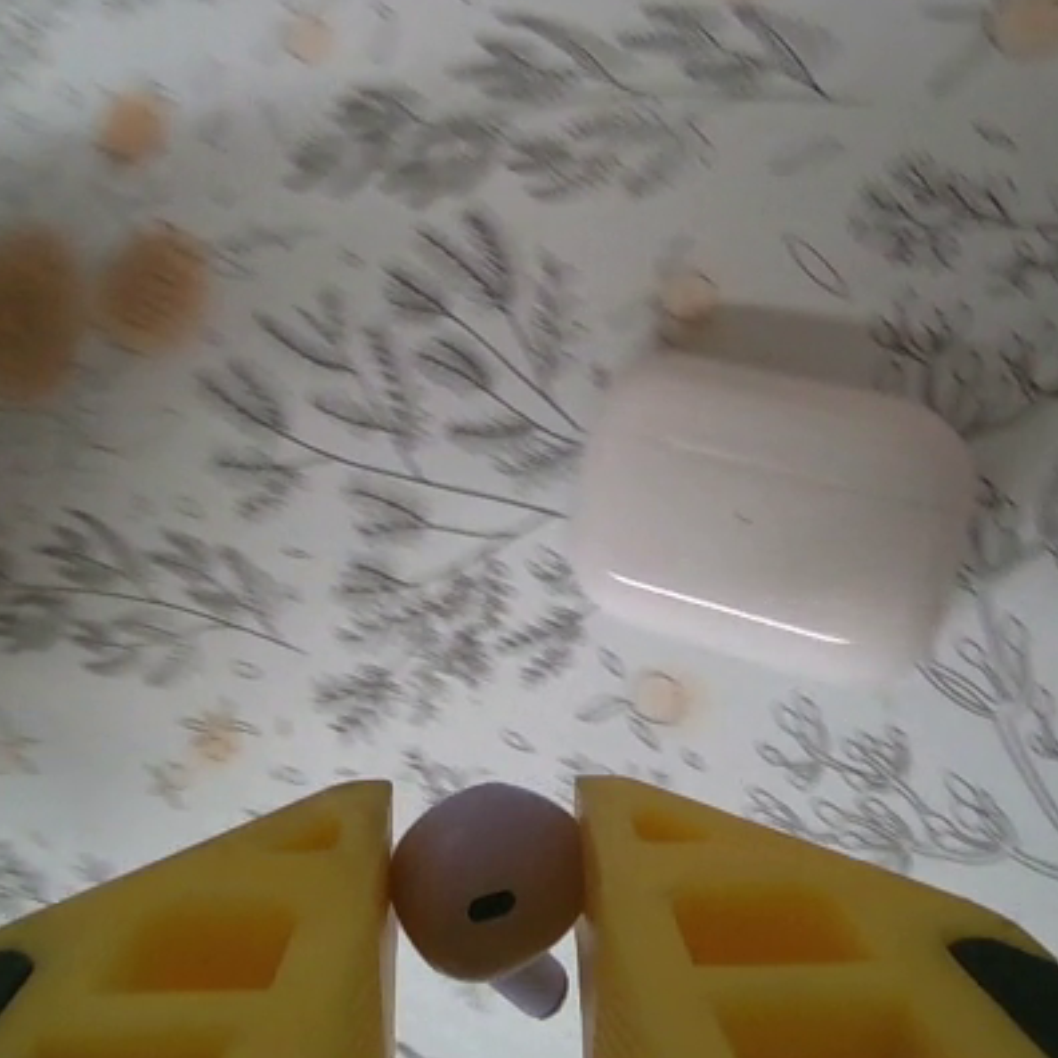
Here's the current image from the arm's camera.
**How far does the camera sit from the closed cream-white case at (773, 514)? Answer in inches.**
6.0

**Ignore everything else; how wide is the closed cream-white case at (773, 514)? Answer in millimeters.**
57

